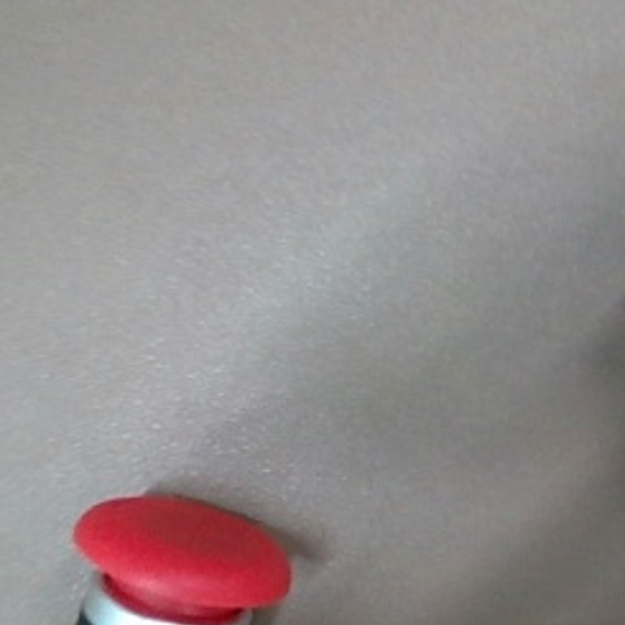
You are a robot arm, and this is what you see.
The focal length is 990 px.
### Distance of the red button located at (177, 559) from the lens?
167mm.

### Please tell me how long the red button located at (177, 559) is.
around 36mm

